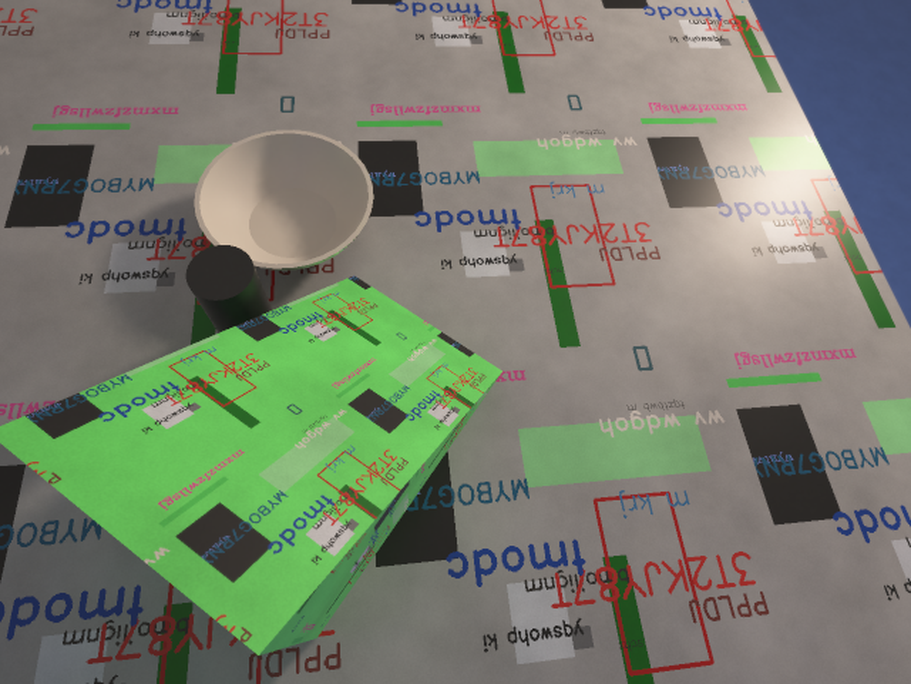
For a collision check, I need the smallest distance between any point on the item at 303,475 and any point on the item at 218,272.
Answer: roughly 0.7 cm
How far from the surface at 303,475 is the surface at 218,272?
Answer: roughly 11.9 cm
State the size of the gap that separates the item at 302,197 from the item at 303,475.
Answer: roughly 1.4 cm
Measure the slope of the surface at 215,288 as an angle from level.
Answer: roughly 0 degrees
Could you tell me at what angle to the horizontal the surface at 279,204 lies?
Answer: roughly 0 degrees
